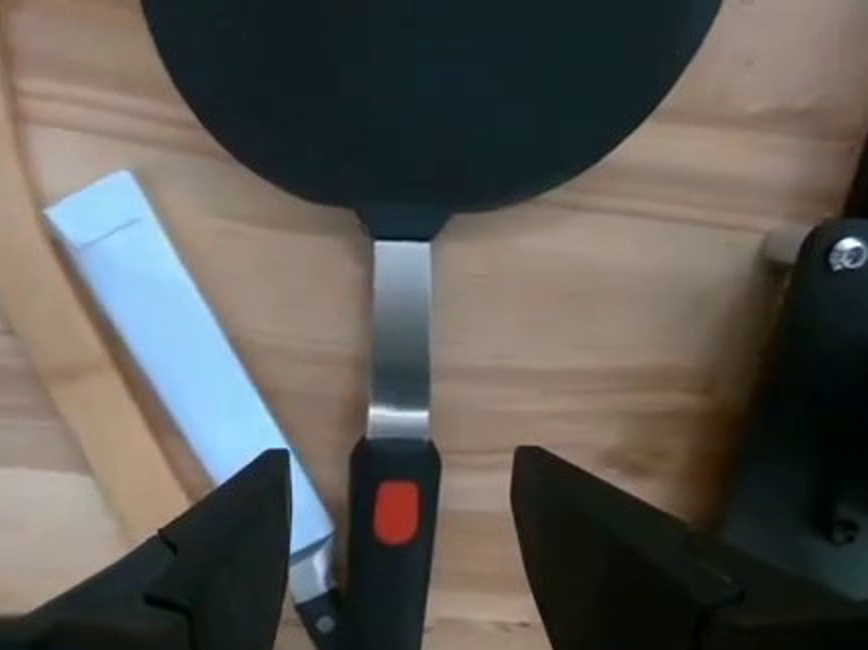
Input: find the forward offset of the white-bladed knife seen at (179,321) from the fingertips along the approach axis
1: 88 mm 2: 260 mm 3: 151 mm 4: 51 mm
Output: 1: 88 mm
Input: State whether the white-bladed knife seen at (179,321) appears left or right of the gripper.
1: left 2: right
Output: 1: left
Input: Compute the depth of the black round-headed spatula seen at (429,81) in camera coordinates.
1: 166 mm 2: 96 mm
Output: 1: 166 mm
Input: Please state the horizontal and vertical adjustment that aligns the gripper's axis with the black round-headed spatula seen at (429,81).
1: right: 9 mm, then up: 64 mm 2: right: 9 mm, then down: 64 mm
Output: 1: right: 9 mm, then up: 64 mm
